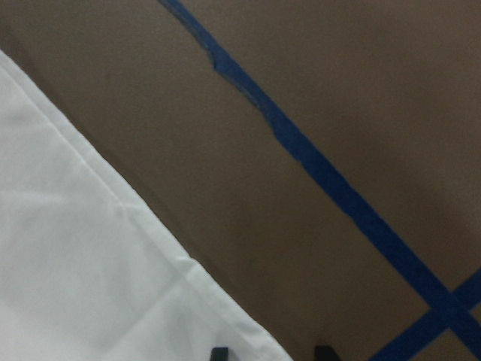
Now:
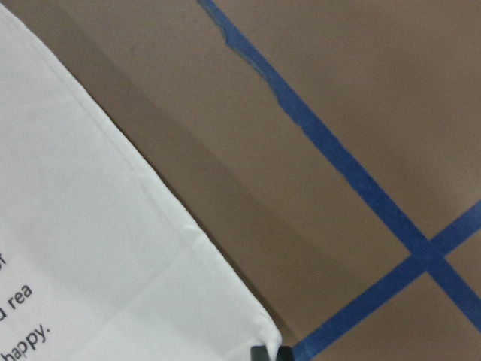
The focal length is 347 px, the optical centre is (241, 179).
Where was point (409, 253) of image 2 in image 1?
[429, 307]
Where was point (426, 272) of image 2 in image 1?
[449, 329]
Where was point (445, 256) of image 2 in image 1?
[470, 311]
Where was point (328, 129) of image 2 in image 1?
[331, 165]
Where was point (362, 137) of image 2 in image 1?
[371, 173]
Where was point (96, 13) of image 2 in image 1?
[68, 35]
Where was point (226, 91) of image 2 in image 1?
[215, 122]
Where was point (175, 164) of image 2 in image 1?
[158, 205]
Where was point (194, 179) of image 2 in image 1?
[179, 222]
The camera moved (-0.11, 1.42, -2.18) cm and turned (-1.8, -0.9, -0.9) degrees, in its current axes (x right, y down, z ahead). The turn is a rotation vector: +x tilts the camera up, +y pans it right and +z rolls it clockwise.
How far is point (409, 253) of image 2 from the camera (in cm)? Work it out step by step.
In image 1: (429, 307)
Lens distortion: small
Corrected for the turn = (429, 307) rotated by (1.8, 0.9, 0.9) degrees = (432, 299)
Shift in y = 299 - 253 = 46 px
Pixels from centre = 299 - 179 = 120 px
Depth = (focal length · move down - pixels from centre · move ahead) / shift = (347 · 1.42 - 120 · (-2.18)) / 46 = (492.74 - (-261.6)) / 46 = 754.34 / 46 = 16.4 cm
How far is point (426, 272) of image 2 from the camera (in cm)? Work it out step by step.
In image 1: (449, 329)
Lens distortion: small
Corrected for the turn = (449, 329) rotated by (1.8, 0.9, 0.9) degrees = (451, 321)
Shift in y = 321 - 272 = 49 px
Pixels from centre = 321 - 179 = 142 px
Depth = (focal length · move down - pixels from centre · move ahead) / shift = (347 · 1.42 - 142 · (-2.18)) / 49 = (492.74 - (-309.56)) / 49 = 802.3 / 49 = 16.4 cm
